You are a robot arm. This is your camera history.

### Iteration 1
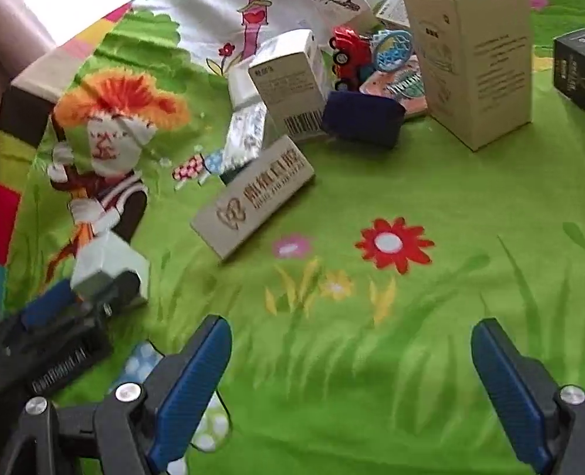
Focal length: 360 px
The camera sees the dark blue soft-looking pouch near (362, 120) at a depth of 20.9 cm.

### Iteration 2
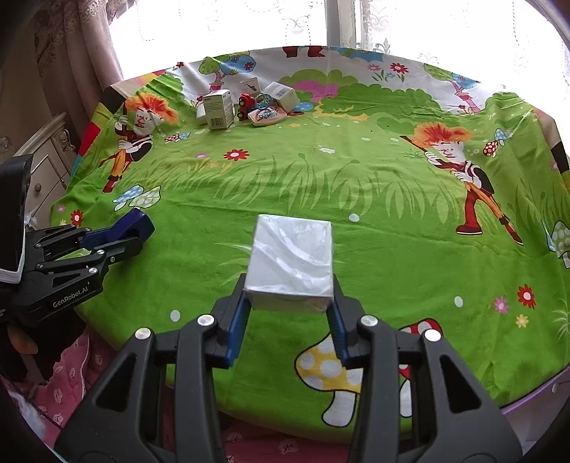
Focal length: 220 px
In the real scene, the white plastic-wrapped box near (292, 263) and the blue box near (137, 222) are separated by 16.4 cm, point to point.

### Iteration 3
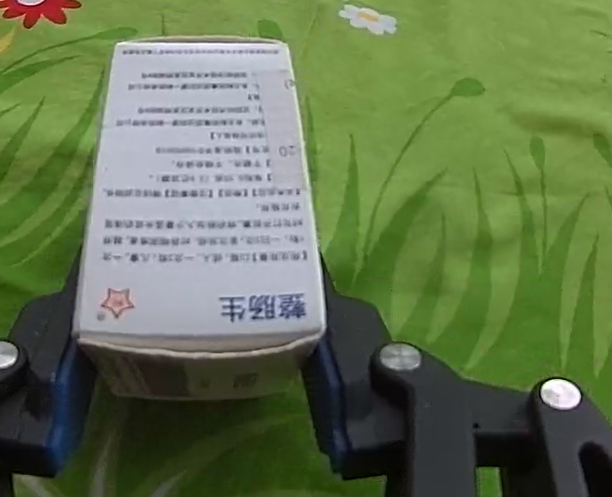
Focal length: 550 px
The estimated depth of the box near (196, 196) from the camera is 9.3 cm.
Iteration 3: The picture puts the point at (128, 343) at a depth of 8.1 cm.

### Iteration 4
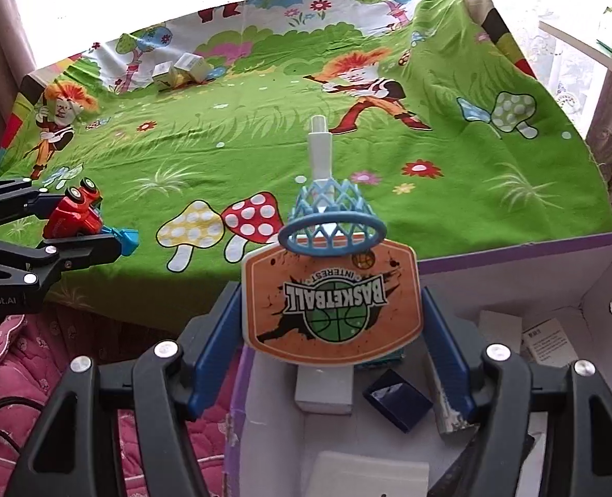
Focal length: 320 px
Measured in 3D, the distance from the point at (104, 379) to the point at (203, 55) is 68.2 cm.
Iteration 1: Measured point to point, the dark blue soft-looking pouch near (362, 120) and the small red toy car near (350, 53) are 6.9 cm apart.
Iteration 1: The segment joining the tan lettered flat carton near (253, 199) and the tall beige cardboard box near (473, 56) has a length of 14.5 cm.
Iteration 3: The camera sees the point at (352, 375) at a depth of 8.6 cm.
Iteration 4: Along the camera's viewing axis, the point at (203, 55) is 56.4 cm out.
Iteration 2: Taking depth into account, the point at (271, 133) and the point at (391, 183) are 20.5 cm apart.
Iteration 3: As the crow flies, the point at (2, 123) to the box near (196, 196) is 9.4 cm.
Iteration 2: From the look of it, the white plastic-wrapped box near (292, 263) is 9.5 cm from the camera.
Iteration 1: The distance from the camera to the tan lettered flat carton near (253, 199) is 21.3 cm.
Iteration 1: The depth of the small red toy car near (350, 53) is 23.7 cm.
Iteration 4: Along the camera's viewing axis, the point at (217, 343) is 9.2 cm out.
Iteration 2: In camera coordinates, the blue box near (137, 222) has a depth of 17.2 cm.
